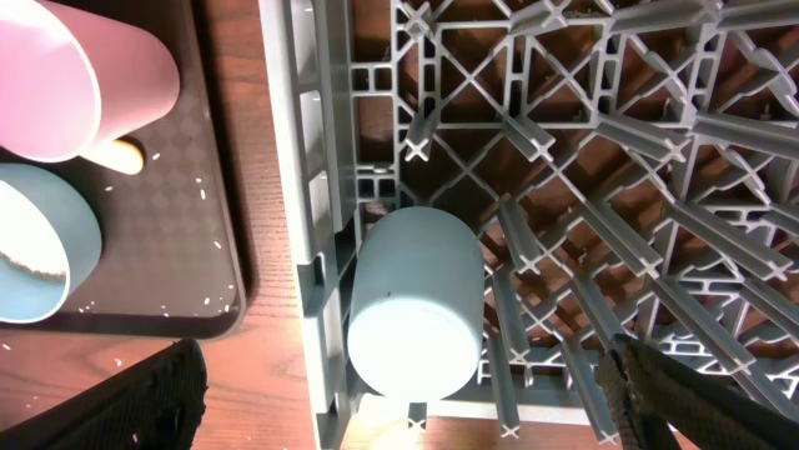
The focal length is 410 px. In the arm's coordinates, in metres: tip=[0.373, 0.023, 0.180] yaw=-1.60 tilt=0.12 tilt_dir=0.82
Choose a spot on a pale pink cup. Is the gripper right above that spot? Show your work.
Pale pink cup: pixel (54, 113)
Going straight down, the gripper lands at: (422, 182)
Error right in the image ≈ -0.196 m
Error up in the image ≈ 0.046 m
Image right, in the arm's axes = (cos(yaw), sin(yaw)) = (cos(-1.60), sin(-1.60)) = (-0.029, -1.000)
Image up, in the arm's axes = (-sin(yaw), cos(yaw)) = (1.000, -0.029)
Move = error right × image right + error up × image up = -0.196 × (-0.029, -1.000) + 0.046 × (1.000, -0.029) = (0.052, 0.195) m
Goal = tip + move = (0.373, 0.023) + (0.052, 0.195) = (0.425, 0.218) m
Length of the move = √(0.052² + 0.195²) = 0.202 m
Lined up (within 0.02 m)? 0.202 ≥ 0.02, so no
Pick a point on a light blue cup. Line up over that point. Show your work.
Light blue cup: pixel (34, 295)
Going straight down, the gripper lands at: (422, 182)
Error right in the image ≈ -0.298 m
Error up in the image ≈ -0.096 m
Image right, in the arm's axes = (cos(yaw), sin(yaw)) = (cos(-1.60), sin(-1.60)) = (-0.029, -1.000)
Image up, in the arm's axes = (-sin(yaw), cos(yaw)) = (1.000, -0.029)
Move = error right × image right + error up × image up = -0.298 × (-0.029, -1.000) + (-0.096) × (1.000, -0.029) = (-0.087, 0.301) m
Goal = tip + move = (0.373, 0.023) + (-0.087, 0.301) = (0.286, 0.324) m
Length of the move = √((-0.087)² + 0.301²) = 0.313 m
Lined up to begin with (within 0.02 m)? 0.313 ≥ 0.02, so no
